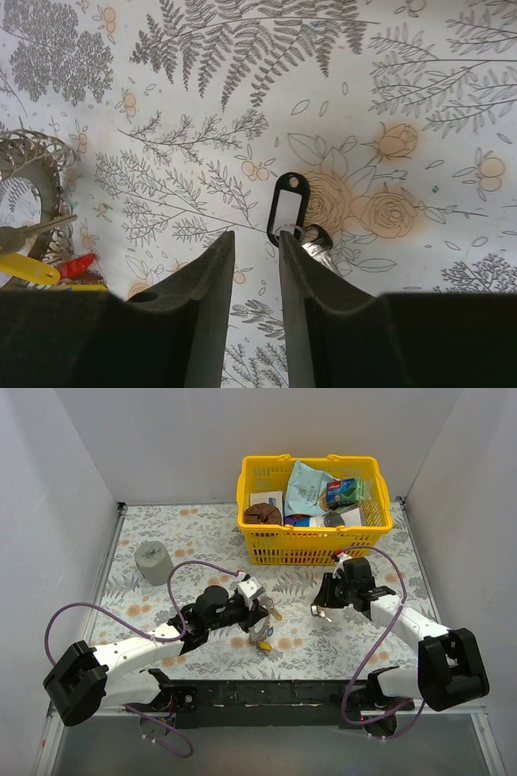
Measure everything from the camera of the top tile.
**Question:** left shift needed to align gripper with the yellow-tagged key at (28, 268)?
**Answer:** Yes

**Question:** Left/right offset of the black-framed oblong plastic tag at (289, 208) with respect to the end effector? In m, please. Use a full sentence.
**Answer:** The side-to-side move that centers the gripper on the black-framed oblong plastic tag at (289, 208) is 0.020m right.

**Question:** How much more must the gripper move forward for its fingers to be level with the red-tagged key at (77, 265)? In m, please. Use a full sentence.
**Answer:** The approach-axis offset between the TCP and the red-tagged key at (77, 265) is 0.048m.

**Question:** How far must I translate sideways so my jaws align with the red-tagged key at (77, 265)? In m, please. Use a full sentence.
**Answer:** Measured left/right from the fingertips, the red-tagged key at (77, 265) sits 0.156m left.

**Question:** remaining fingertip advance to the black-framed oblong plastic tag at (289, 208)? In m, please. Use a full sentence.
**Answer:** Along the tool axis, the black-framed oblong plastic tag at (289, 208) sits beyond the tool tip by 0.040m.

